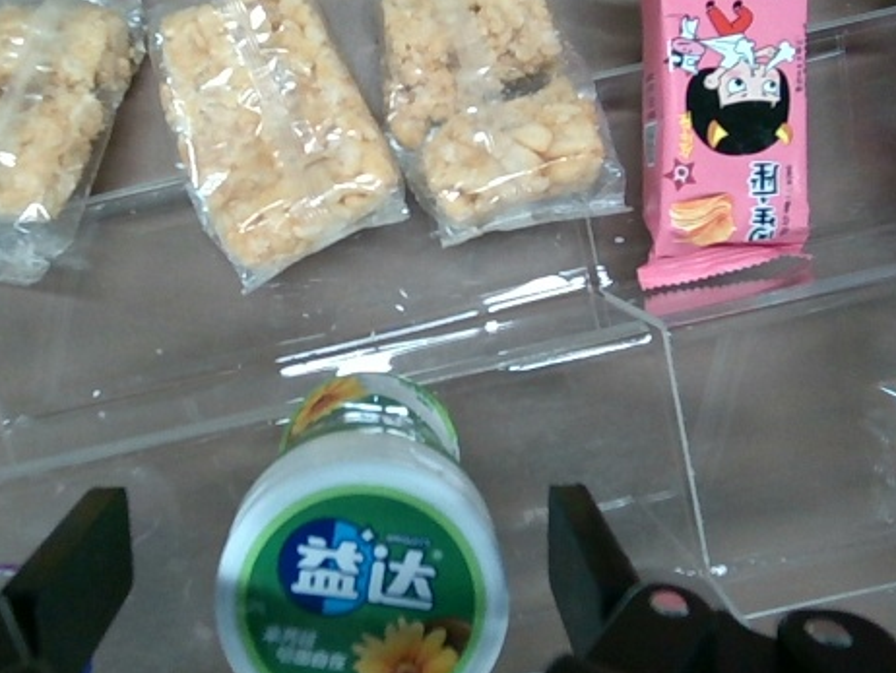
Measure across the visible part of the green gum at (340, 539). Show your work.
True span ≈ 4.9 cm
Edge pixels: (227, 539), (497, 539)
Apparent span = 497 − 227 = 270 px
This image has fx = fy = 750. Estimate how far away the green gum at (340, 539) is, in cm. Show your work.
Distance from the camera = focal length × true span / apparent span = 750 × 4.9 / 270 = 13.6 cm
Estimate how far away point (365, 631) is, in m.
0.135
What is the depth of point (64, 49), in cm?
27.6
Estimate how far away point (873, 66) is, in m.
0.301
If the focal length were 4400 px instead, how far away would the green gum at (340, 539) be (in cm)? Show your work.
Distance from the camera = focal length × true span / apparent span = 4400 × 4.9 / 270 = 79.9 cm
